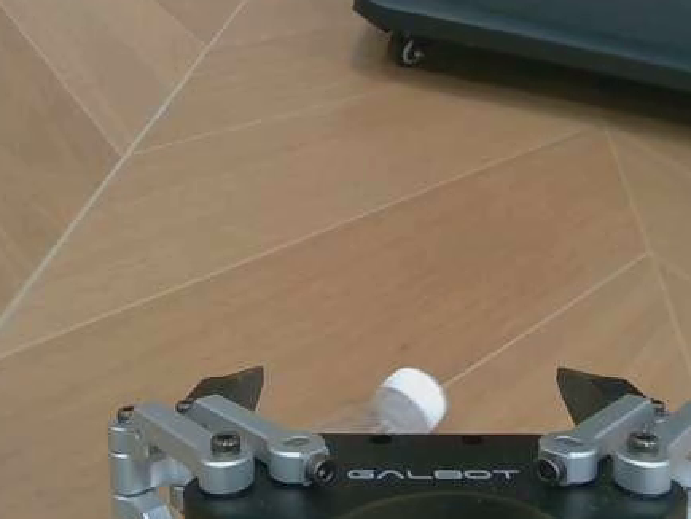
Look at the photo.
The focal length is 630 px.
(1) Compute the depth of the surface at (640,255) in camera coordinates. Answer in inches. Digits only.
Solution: 17.7
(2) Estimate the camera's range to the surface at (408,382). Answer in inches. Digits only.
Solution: 11.6
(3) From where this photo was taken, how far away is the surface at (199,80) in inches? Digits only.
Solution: 21.9
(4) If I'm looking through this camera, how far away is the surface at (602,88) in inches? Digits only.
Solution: 25.5
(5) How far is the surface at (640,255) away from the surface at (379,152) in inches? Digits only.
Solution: 8.5
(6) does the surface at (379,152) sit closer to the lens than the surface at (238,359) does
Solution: no
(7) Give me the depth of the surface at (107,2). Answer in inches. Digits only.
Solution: 25.6
